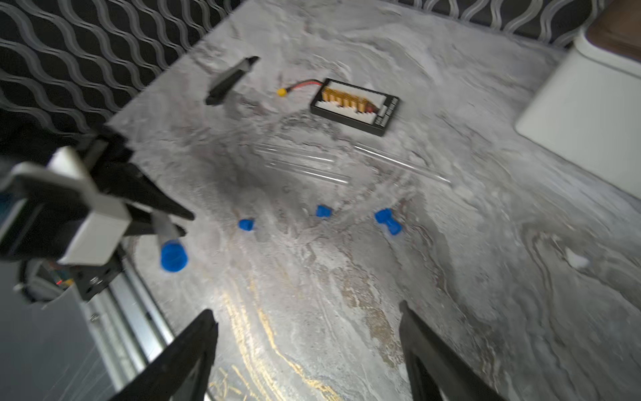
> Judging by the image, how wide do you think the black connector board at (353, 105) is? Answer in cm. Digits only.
7.1
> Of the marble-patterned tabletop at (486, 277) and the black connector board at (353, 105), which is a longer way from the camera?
black connector board
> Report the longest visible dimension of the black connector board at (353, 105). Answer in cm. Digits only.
14.4
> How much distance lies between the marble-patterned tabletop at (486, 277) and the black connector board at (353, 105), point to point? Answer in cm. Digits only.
29.9
